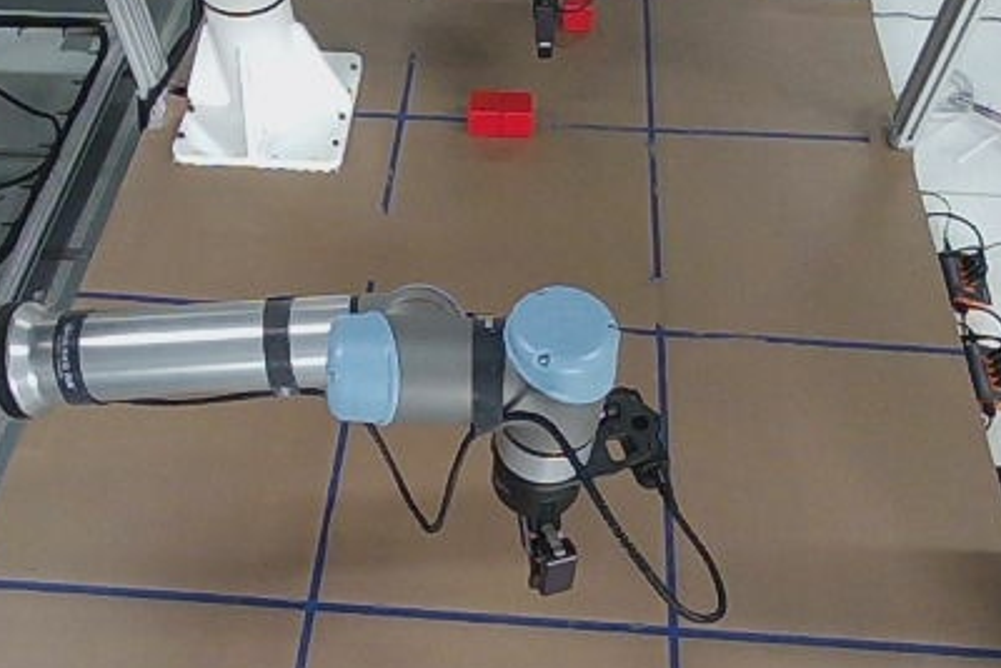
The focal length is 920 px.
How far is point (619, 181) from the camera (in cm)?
140.3
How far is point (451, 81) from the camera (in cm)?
154.0
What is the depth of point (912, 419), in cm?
116.0
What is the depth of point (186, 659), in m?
0.99
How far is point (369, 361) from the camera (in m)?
0.60
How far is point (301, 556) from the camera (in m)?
1.06
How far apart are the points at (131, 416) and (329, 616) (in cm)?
37.3
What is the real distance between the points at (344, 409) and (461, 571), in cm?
48.8
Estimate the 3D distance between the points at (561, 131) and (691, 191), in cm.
23.0
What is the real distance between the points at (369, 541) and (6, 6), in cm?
280.0
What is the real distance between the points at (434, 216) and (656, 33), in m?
0.58
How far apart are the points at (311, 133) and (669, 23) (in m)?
0.67
